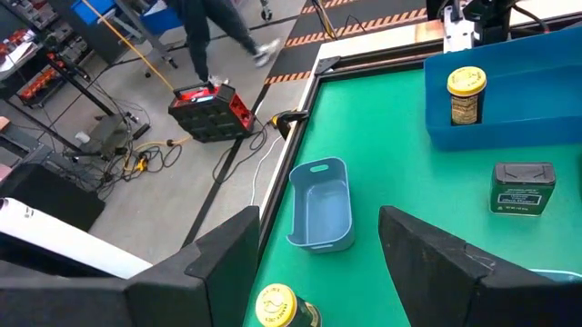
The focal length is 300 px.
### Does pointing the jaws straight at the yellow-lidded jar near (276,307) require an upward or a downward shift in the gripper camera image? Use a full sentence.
Pointing the TCP at the yellow-lidded jar near (276,307) means moving it in the image down.

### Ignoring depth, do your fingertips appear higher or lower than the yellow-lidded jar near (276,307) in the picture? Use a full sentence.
In the picture, the fingertips appear higher than the yellow-lidded jar near (276,307).

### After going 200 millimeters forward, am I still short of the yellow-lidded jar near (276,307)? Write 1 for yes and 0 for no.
0

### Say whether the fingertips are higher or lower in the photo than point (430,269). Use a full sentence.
In the photo, the fingertips appear higher than point (430,269).

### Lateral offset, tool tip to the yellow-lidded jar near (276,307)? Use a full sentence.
Laterally, the yellow-lidded jar near (276,307) lies away from the gripper tips by 30 millimeters left.

